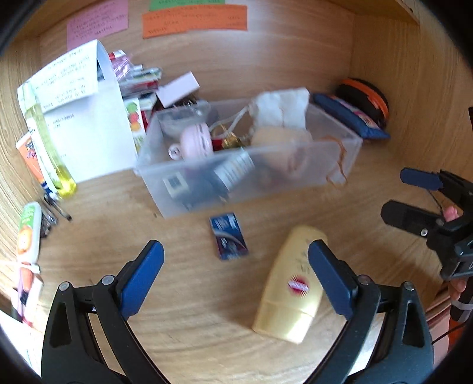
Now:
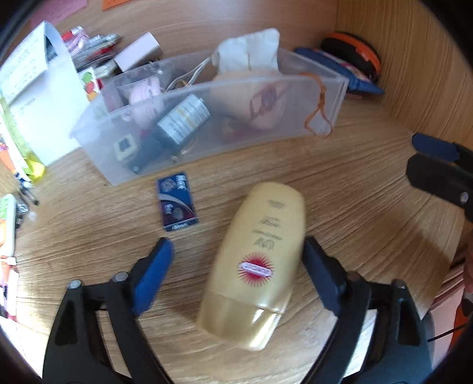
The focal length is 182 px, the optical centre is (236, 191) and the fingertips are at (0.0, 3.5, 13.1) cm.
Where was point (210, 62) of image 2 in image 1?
[247, 112]
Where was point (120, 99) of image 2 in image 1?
[160, 133]
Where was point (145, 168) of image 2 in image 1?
[196, 206]
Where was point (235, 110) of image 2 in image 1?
[274, 164]
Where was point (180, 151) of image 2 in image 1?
[227, 194]
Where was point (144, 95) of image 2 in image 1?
[197, 141]
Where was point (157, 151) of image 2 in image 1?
[208, 193]
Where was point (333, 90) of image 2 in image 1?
[350, 151]
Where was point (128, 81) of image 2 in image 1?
[169, 117]
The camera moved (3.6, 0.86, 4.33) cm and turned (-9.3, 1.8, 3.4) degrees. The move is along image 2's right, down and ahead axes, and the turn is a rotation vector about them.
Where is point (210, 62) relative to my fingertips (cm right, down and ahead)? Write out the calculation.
Match in image 1: (247, 112)
Lens distortion: too large to triangulate
Depth by eye ≈ 21.6 cm
Right of the camera ≈ -3.9 cm
Down from the camera ≈ -19.0 cm
Offset = (right, down, depth) − fingertips = (-3.9, -19.0, 21.6) − (0.0, 3.5, 13.1) = (-3.9, -22.5, 8.5) cm
Between the fingers? no
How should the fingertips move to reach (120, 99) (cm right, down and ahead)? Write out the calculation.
Match in image 1: (160, 133)
Lens distortion: too large to triangulate
Depth by eye ≈ 20.5 cm
Right of the camera ≈ -17.5 cm
Down from the camera ≈ -13.8 cm
Offset = (right, down, depth) − fingertips = (-17.5, -13.8, 20.5) − (0.0, 3.5, 13.1) = (-17.5, -17.3, 7.4) cm
Between the fingers? no
